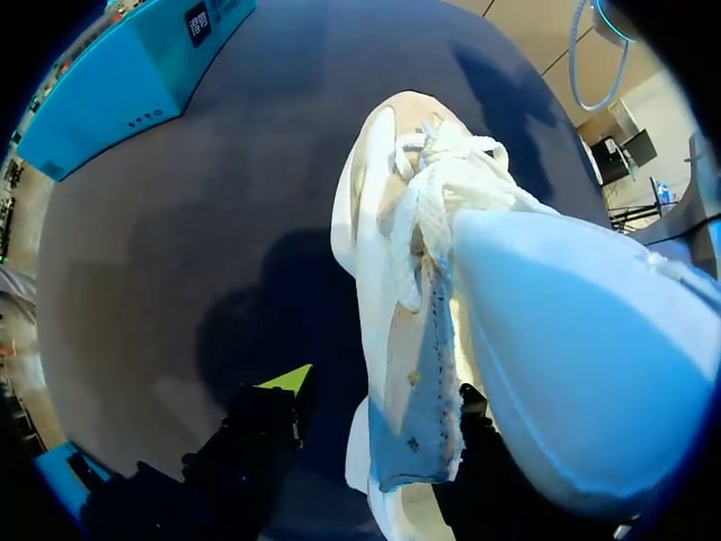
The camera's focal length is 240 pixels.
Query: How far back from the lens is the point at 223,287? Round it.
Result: About 14 centimeters
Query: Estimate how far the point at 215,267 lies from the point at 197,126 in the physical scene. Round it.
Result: About 14 centimeters
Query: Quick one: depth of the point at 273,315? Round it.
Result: About 14 centimeters
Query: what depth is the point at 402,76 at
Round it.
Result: About 19 centimeters
